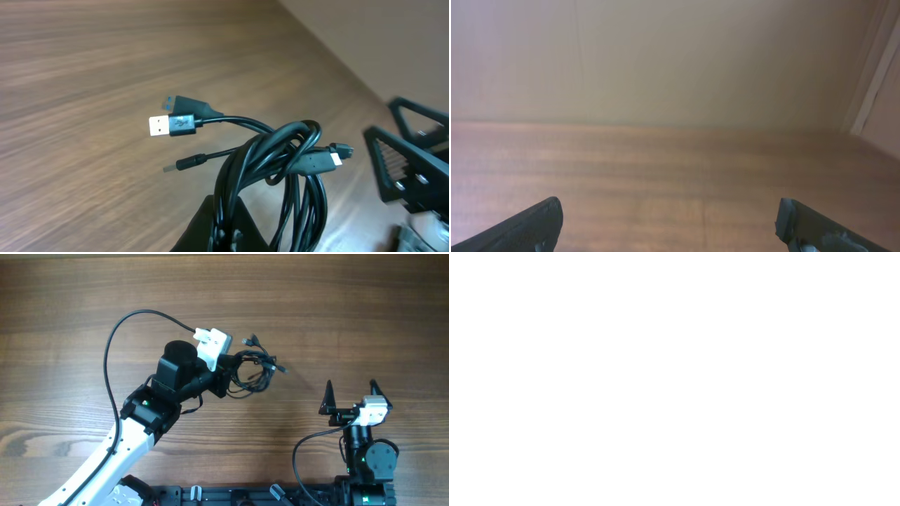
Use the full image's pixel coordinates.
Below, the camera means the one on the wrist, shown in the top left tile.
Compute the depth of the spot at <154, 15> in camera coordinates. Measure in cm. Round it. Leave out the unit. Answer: 51
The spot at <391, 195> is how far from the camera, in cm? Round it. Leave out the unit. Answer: 23
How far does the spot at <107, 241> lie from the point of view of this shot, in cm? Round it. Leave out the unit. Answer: 26
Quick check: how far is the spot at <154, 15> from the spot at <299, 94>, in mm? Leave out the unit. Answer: 388
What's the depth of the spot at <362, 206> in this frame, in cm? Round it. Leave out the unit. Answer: 44
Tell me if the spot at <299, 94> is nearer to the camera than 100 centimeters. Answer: yes
